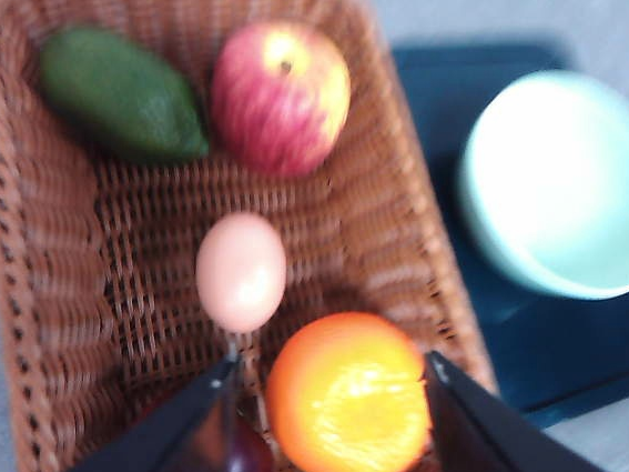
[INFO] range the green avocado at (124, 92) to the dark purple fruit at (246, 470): 17.4 centimeters
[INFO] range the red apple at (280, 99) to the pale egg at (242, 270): 8.2 centimeters
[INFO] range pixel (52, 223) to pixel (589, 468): 22.7 centimeters
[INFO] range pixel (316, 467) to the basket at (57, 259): 14.5 centimeters
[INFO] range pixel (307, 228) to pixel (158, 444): 21.8 centimeters
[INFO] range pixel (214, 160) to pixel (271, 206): 4.1 centimeters
